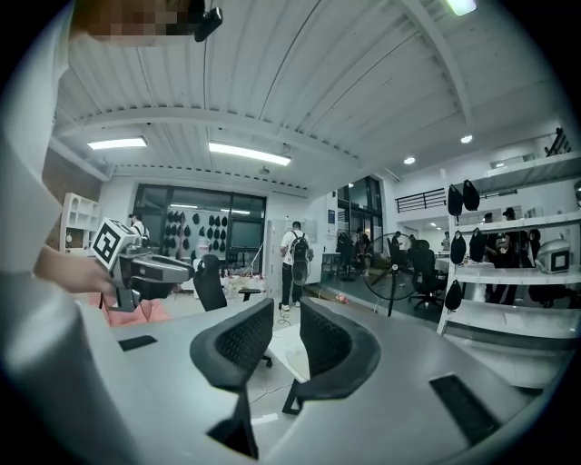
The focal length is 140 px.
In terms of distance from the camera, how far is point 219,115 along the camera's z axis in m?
1.316

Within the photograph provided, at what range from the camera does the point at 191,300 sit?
2233mm

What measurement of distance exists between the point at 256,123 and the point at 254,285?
9.661 ft

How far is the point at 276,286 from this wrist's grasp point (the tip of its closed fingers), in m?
3.127

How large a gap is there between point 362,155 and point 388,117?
917 millimetres

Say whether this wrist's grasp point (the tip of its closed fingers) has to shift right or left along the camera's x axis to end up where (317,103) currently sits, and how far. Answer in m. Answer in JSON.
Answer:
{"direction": "right", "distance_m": 0.341}

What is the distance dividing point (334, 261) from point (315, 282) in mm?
953

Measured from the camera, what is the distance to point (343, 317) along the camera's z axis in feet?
0.224

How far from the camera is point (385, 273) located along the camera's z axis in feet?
4.594

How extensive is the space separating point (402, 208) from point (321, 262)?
4978 mm

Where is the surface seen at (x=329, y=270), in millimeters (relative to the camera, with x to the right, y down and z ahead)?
(1184, 1147, 3773)

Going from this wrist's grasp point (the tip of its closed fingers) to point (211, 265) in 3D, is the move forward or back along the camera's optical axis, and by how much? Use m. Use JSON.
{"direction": "forward", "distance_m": 1.036}

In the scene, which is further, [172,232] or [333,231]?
[333,231]

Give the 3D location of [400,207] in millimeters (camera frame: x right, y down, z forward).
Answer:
(5146, -1047, 5249)

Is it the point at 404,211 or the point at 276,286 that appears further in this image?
the point at 404,211

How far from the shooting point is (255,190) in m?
3.237

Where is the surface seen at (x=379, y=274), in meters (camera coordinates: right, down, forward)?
(1.099, 0.537, 1.439)

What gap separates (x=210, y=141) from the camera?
4.672 ft

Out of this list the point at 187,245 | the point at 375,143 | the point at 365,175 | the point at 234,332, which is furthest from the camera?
the point at 187,245

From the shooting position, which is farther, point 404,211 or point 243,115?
point 404,211

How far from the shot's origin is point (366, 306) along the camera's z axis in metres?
2.071

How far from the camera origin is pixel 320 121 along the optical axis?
152.6cm

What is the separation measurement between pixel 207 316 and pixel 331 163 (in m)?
2.818

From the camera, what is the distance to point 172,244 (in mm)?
2654

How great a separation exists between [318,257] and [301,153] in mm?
2436

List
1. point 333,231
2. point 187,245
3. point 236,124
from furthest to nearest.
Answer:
point 333,231 > point 187,245 > point 236,124

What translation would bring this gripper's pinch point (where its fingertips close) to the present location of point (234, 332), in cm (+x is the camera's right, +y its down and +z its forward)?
(-2.3, 0.4, -4.4)
